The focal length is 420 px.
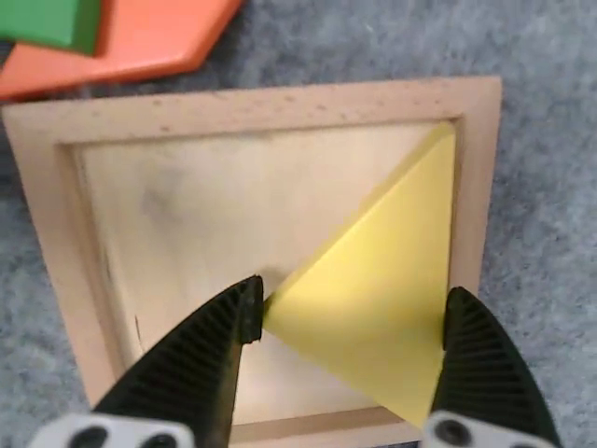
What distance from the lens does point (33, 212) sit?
0.118m

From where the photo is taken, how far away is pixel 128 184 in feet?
0.391

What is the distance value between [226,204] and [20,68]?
6.1 centimetres

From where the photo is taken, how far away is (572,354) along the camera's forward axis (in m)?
0.161

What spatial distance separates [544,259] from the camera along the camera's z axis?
145mm

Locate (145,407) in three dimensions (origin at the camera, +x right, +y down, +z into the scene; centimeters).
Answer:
(-3.0, 3.4, 7.8)

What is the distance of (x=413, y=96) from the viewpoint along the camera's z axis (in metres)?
0.113

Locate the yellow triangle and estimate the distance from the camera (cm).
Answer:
(383, 299), 11.7 cm

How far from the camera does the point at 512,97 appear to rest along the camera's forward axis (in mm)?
125

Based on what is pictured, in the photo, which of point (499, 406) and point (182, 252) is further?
point (182, 252)

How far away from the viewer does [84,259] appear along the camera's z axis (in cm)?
12.2

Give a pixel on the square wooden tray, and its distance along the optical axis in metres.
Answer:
[270,97], 0.109 metres

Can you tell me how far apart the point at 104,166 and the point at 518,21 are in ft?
0.401

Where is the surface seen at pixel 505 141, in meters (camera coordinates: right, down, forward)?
(0.060, -0.025, 0.129)

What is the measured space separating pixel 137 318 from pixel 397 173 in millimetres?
91

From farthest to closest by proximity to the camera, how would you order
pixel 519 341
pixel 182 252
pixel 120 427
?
pixel 519 341, pixel 182 252, pixel 120 427

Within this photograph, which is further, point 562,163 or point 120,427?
point 562,163

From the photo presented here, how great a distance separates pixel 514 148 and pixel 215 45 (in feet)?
0.306

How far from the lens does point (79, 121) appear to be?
0.110m
